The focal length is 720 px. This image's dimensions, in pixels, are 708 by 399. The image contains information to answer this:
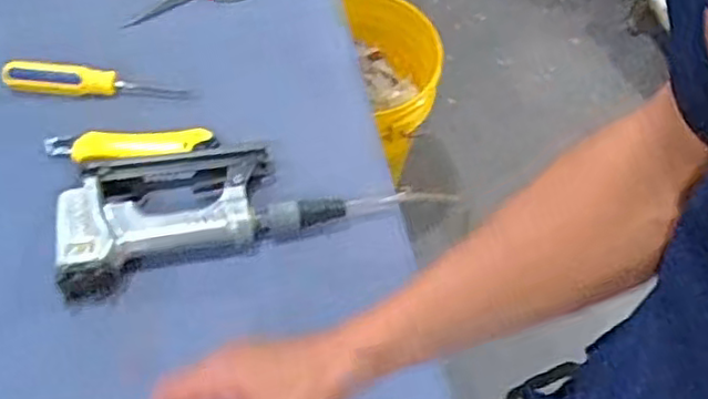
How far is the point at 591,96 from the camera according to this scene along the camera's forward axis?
6.239 ft

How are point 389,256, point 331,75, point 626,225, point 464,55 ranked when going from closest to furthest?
1. point 626,225
2. point 389,256
3. point 331,75
4. point 464,55

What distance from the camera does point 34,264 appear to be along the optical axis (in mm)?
635

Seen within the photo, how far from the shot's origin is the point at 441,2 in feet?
6.135

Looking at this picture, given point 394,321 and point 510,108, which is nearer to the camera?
point 394,321

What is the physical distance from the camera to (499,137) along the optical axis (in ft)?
6.166

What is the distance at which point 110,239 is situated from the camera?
595 mm

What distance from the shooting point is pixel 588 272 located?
423mm

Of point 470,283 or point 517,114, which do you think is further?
point 517,114

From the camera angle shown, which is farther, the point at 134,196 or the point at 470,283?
the point at 134,196

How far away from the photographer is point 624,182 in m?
0.412

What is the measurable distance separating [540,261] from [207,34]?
0.512m

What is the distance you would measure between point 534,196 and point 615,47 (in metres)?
1.591

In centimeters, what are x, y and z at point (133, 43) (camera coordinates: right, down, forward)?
(-24.6, -17.4, 77.7)

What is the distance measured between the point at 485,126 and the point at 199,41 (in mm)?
1174

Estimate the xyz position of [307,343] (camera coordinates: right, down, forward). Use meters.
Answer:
(-0.030, 0.089, 0.449)

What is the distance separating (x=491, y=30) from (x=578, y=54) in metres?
0.225

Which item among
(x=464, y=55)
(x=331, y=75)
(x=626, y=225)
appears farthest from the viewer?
(x=464, y=55)

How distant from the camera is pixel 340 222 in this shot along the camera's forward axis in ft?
2.165

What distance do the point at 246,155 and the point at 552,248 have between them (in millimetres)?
338

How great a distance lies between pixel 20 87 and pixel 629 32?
1.570 meters

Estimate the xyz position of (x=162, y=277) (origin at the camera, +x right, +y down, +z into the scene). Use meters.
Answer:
(-0.169, 0.069, 0.622)

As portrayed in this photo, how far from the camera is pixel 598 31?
1892 mm
